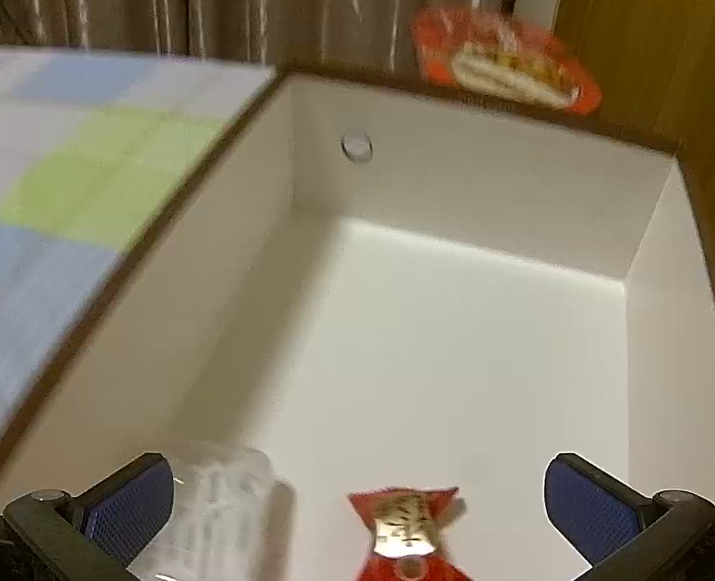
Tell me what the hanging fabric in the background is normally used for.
Covering a window
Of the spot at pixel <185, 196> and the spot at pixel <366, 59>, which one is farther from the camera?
spot at pixel <366, 59>
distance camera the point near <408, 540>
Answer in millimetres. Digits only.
230
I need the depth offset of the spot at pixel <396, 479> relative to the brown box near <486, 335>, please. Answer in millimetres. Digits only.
-67
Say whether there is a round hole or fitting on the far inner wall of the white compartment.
Yes, there is a small round one on the far inner wall.
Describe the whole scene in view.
A gripper with two dark blue finger pads reaches over an open drawer or box with a white interior and brown edges. Inside are a small red and gold wrapped item and a translucent plastic item. Around it are a checked fabric surface, a shiny curtain, a red package and a wooden panel.
